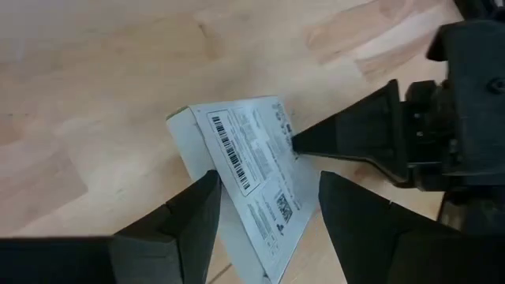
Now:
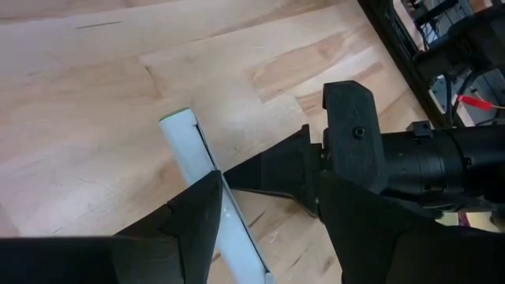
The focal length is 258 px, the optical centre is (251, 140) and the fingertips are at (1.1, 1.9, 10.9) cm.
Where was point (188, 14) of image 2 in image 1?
out of view
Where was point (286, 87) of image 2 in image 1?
[345, 49]
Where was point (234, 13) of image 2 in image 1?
out of view
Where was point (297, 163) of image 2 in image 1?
[380, 125]
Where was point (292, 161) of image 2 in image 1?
[373, 123]
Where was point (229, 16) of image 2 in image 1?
out of view
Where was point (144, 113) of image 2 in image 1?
[200, 74]
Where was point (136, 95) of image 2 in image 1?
[191, 54]
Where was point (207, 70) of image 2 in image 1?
[263, 29]
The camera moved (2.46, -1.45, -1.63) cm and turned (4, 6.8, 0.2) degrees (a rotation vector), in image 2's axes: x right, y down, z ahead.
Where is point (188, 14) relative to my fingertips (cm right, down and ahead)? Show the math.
Match in image 1: out of view, so can't triangulate
Depth by eye ≈ 25.4 cm
Right of the camera = (x - centre x) · depth / focal length = (188 - 251) · 25.4 / 258 = -6.2 cm
Down from the camera = (y - centre y) · depth / focal length = (14 - 140) · 25.4 / 258 = -12.4 cm
Offset = (right, down, depth) - fingertips = (-6.2, -12.4, 25.4) - (1.1, 1.9, 10.9) = (-7.3, -14.3, 14.5) cm
Between the fingers? no
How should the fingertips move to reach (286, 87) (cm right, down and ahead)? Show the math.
Match in image 1: (345, 49)
Lens distortion: small
Without the rotation = (345, 49) rotated by (-4, -6.8, -0.2) degrees = (310, 71)
Shift in x = 310 - 286 = 24 px
Pixels from centre = 310 - 251 = 59 px
Depth = (focal length · move right - pixels from centre · move ahead) / shift = (258 · 2.46 - 59 · (-1.63)) / 24 = (634.68 - (-96.17)) / 24 = 730.85 / 24 = 30.5 cm
Right of the camera = (x - centre x) · depth / focal length = (286 - 251) · 30.5 / 258 = 4.1 cm
Down from the camera = (y - centre y) · depth / focal length = (87 - 140) · 30.5 / 258 = -6.3 cm
Offset = (right, down, depth) - fingertips = (4.1, -6.3, 30.5) - (1.1, 1.9, 10.9) = (3.0, -8.2, 19.6) cm
Between the fingers? no
